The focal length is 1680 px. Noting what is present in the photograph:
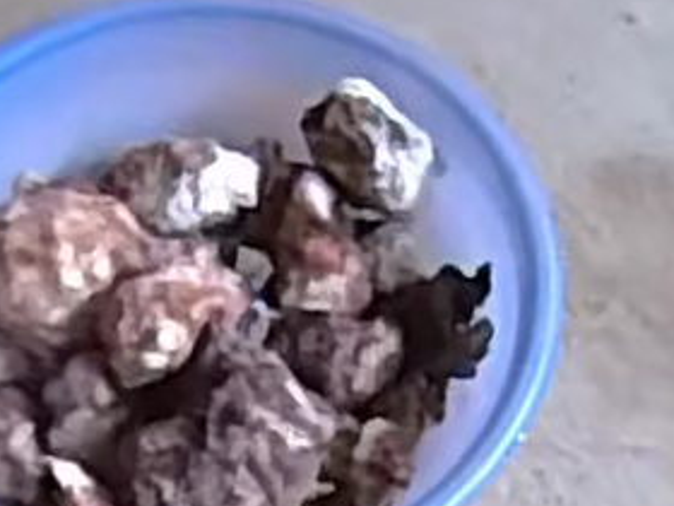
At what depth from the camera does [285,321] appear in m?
0.80

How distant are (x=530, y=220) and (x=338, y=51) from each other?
12.6 cm

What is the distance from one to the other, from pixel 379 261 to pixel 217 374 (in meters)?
0.13

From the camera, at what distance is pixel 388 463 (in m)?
0.75

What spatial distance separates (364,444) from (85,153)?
0.692 ft

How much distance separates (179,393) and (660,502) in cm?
23.6

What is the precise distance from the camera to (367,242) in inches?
32.54

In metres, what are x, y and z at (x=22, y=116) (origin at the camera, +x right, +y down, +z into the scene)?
(-0.152, -0.066, 0.825)

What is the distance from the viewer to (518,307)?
0.79m

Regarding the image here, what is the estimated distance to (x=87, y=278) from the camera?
2.506 feet

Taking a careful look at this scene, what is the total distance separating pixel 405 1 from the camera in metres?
0.94

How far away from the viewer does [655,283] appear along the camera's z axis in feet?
2.78

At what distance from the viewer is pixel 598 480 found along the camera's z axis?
31.27 inches

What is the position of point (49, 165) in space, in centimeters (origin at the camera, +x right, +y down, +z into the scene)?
(-14.1, -4.3, 83.7)

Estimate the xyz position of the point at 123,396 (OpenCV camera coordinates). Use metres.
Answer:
(-0.094, 0.063, 0.746)

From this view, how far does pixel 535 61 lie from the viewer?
0.92m
